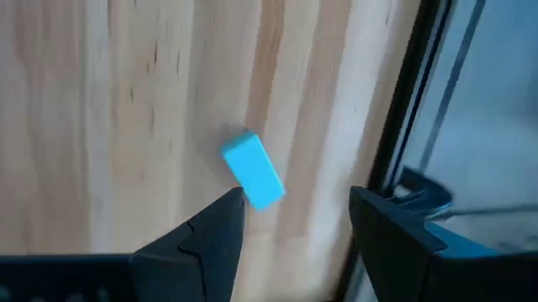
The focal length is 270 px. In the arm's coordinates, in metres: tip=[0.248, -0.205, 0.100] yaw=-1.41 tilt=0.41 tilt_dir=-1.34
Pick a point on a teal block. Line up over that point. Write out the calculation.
Teal block: at (245, 156)
Going straight down, the gripper lands at: (228, 131)
Error right in the image ≈ 0.008 m
Error up in the image ≈ -0.017 m
Image right, in the arm's axes = (cos(yaw), sin(yaw)) = (cos(-1.41), sin(-1.41)) = (0.160, -0.987)
Image up, in the arm's axes = (-sin(yaw), cos(yaw)) = (0.987, 0.160)
Move = error right * image right + error up * image up = 0.008 * (0.160, -0.987) + (-0.017) * (0.987, 0.160) = (-0.015, -0.011) m
Target = tip + move = (0.248, -0.205) + (-0.015, -0.011) = (0.233, -0.216) m
Distance to move = sqrt((-0.015)^2 + (-0.011)^2) = 0.019 m
Already lined up (within 0.02 m)? 0.019 < 0.02, so yes
